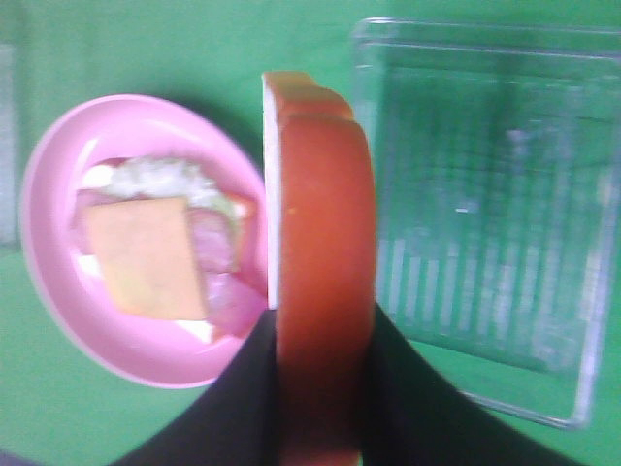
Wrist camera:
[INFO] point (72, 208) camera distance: 37 cm
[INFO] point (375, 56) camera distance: 31 cm
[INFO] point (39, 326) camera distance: 42 cm
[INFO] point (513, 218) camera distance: 29 cm
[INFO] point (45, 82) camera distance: 38 cm
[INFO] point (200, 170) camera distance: 33 cm
